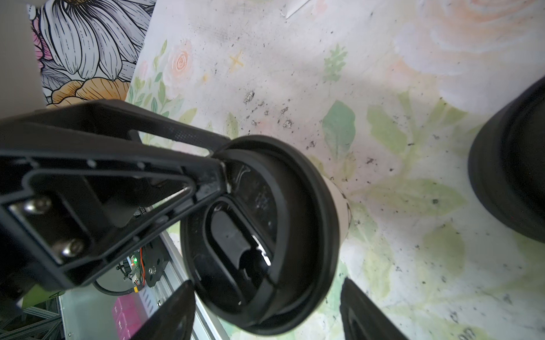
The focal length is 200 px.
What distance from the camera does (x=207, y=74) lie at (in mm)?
304

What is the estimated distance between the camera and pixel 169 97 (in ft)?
1.175

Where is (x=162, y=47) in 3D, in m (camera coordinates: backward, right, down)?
(-0.389, -0.217, -0.224)

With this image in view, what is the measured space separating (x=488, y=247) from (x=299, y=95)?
0.186m

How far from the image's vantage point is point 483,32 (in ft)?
0.467

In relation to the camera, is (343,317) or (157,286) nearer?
(343,317)

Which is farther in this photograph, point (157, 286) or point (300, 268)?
point (157, 286)

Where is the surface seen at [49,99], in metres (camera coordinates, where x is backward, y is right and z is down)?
(-0.418, -0.482, -0.144)

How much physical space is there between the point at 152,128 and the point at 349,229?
16.7 cm

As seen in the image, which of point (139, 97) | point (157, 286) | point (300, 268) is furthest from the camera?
point (139, 97)

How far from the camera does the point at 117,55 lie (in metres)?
0.462

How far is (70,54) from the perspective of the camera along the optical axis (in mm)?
411

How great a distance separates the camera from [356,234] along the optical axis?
168 mm

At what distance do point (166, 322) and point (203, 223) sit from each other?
0.038 meters

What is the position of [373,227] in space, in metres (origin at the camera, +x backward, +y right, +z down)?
(-0.162, 0.084, 0.046)

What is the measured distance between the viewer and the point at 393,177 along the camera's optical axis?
15.9cm

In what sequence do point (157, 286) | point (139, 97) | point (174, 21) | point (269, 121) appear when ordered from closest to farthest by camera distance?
1. point (269, 121)
2. point (157, 286)
3. point (174, 21)
4. point (139, 97)

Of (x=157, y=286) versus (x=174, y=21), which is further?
(x=174, y=21)

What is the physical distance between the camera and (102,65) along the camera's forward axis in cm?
45.2

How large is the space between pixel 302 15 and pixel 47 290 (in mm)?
284

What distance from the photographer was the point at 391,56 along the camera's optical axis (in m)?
0.171

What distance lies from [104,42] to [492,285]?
688mm

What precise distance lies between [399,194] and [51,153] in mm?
199
